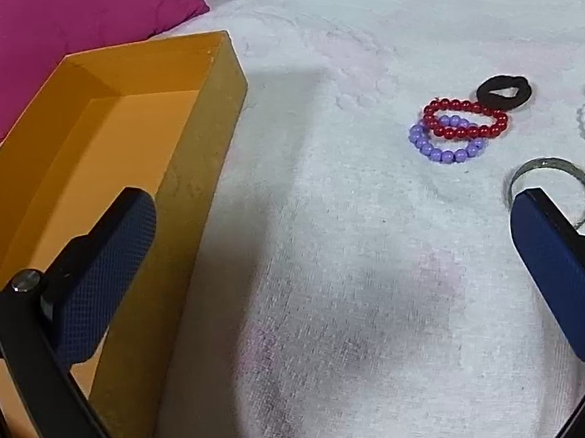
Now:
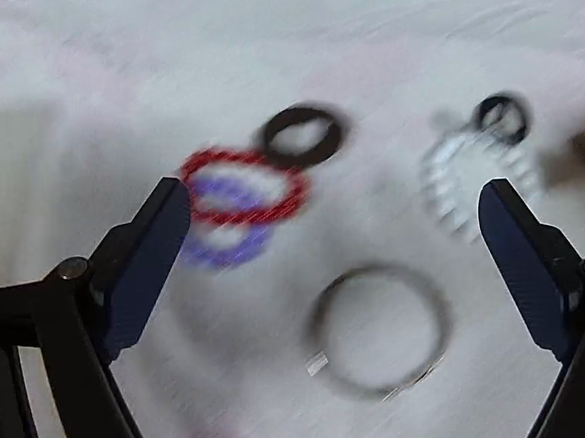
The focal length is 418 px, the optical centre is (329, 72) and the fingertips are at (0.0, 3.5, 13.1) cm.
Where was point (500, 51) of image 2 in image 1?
out of view
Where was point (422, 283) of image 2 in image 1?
[579, 174]
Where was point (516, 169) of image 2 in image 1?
out of view
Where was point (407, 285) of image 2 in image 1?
[570, 173]
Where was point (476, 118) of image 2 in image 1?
out of view
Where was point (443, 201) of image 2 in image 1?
out of view
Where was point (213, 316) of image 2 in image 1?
[448, 186]
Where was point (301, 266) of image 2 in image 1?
[503, 161]
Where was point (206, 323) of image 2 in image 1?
[443, 189]
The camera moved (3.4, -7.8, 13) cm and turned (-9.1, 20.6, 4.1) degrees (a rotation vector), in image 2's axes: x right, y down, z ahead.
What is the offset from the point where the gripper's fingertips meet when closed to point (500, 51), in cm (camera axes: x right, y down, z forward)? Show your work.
Same point in image 1: out of view, so can't triangulate
Estimated depth ≈ 27.2 cm
Right of the camera ≈ 11.8 cm
Down from the camera ≈ -1.4 cm
From the fingertips = (right, down, depth) - fingertips = (11.8, -1.4, 27.2) - (0.0, 3.5, 13.1) = (11.8, -4.9, 14.1) cm
Is that point where the fingertips would close? no
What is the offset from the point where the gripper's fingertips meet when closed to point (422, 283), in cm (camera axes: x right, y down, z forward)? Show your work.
Same point in image 1: (579, 174)
Lens distortion: noticeable, but triangulation still works here
Corrected for the turn = (579, 174) rotated by (9.1, -20.6, -4.1) degrees = (405, 86)
Parallax in y = 86 - 283 = -197 px
Pixels from centre = 86 - 72 = 14 px
Depth = (focal length × move down - pixels from centre × move ahead) / parallax = (418 × (-7.8) - 14 × 13) / (-197) = (-3260.4 - 182) / (-197) = -3442.4 / (-197) = 17.5 cm
Right of the camera ≈ 4.4 cm
Down from the camera ≈ 9.9 cm
From the fingertips = (right, down, depth) - fingertips = (4.4, 9.9, 17.5) - (0.0, 3.5, 13.1) = (4.4, 6.4, 4.4) cm
Is that point where the fingertips would close? no
